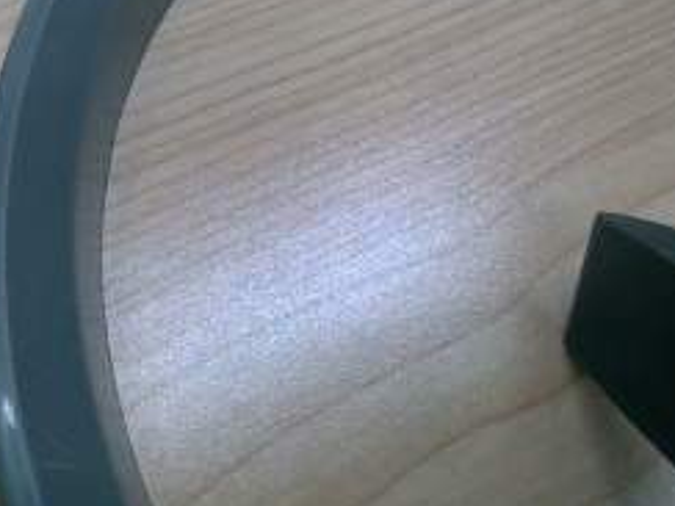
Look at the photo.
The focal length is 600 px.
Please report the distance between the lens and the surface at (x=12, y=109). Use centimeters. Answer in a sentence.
The camera is 8.1 centimetres from the surface at (x=12, y=109).
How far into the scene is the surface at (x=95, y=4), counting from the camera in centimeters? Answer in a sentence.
It's about 9.4 centimetres away.
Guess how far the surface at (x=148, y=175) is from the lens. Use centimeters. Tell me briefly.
Approximately 10.3 centimetres.
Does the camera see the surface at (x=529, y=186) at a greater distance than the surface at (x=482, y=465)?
Yes
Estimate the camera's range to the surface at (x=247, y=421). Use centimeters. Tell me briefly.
Maybe 9.0 centimetres.
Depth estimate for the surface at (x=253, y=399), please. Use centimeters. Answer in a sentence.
The camera is 9.2 centimetres from the surface at (x=253, y=399).
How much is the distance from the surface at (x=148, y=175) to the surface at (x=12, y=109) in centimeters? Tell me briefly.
Roughly 2.7 centimetres in a straight line.
